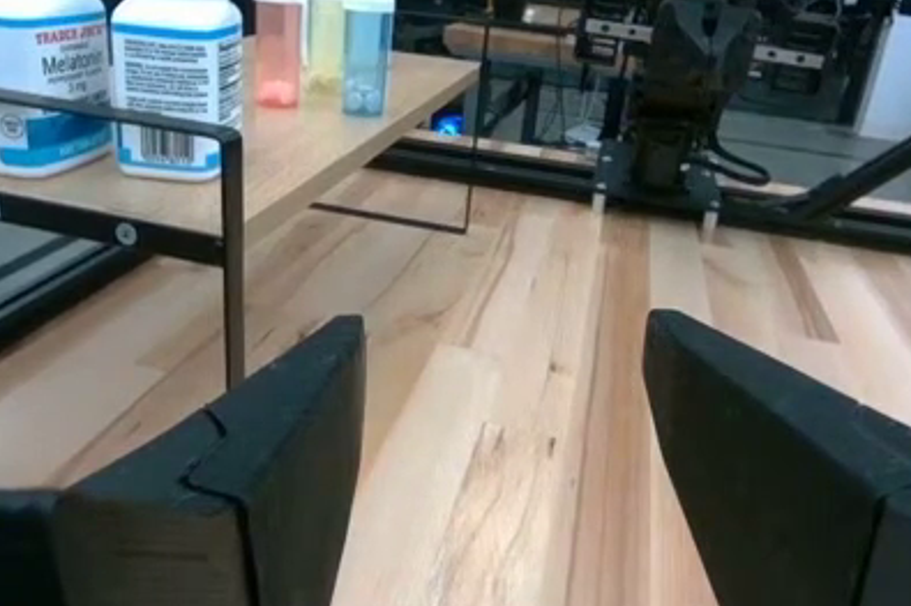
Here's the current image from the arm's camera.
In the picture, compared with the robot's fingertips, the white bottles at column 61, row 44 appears higher.
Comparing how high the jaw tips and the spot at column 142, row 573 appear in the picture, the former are higher.
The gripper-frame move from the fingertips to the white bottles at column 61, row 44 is 0.142 m left, 0.023 m up and 0.167 m forward.
